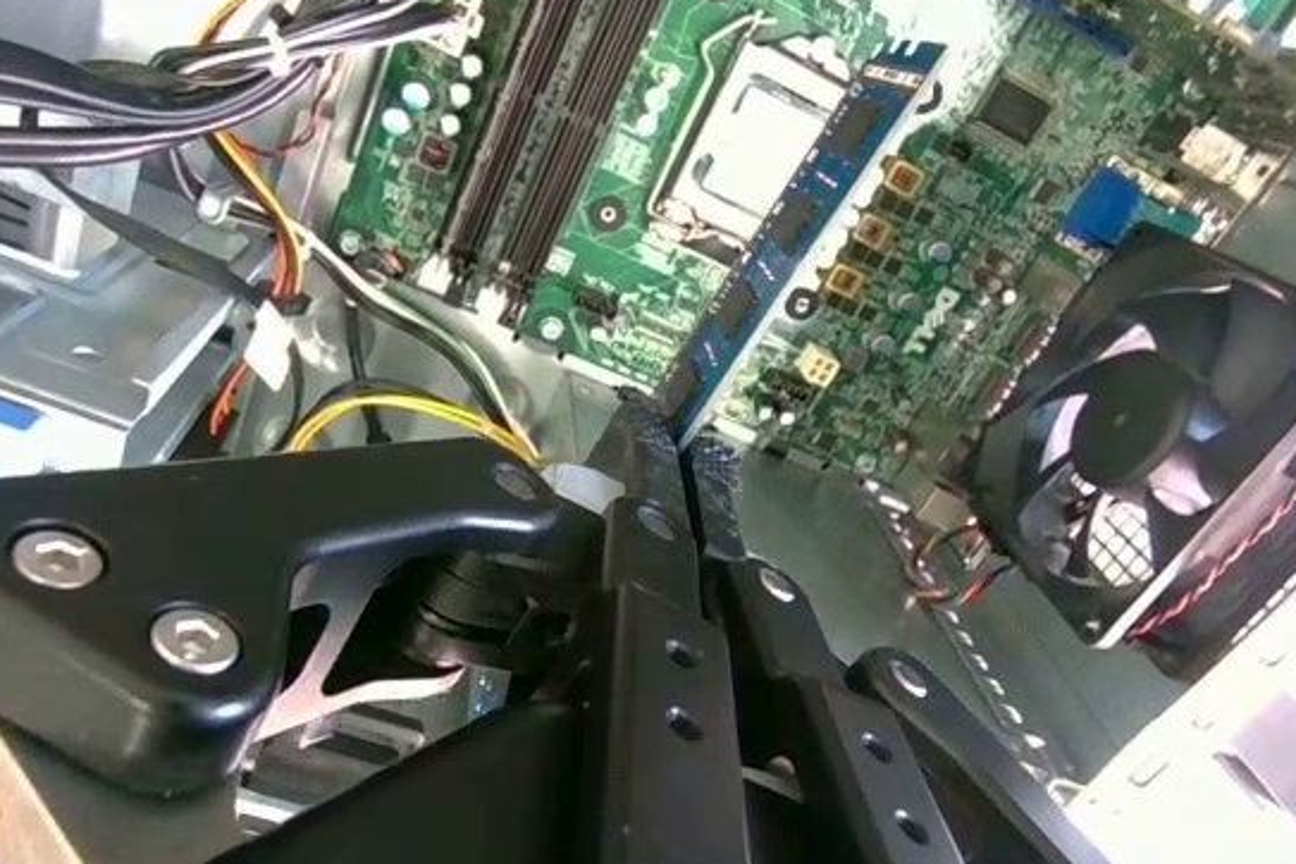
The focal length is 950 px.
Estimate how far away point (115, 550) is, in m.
0.077
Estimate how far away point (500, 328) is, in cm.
33.7
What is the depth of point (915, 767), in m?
0.093
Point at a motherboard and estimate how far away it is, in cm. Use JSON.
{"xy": [576, 165], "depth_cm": 29.7}
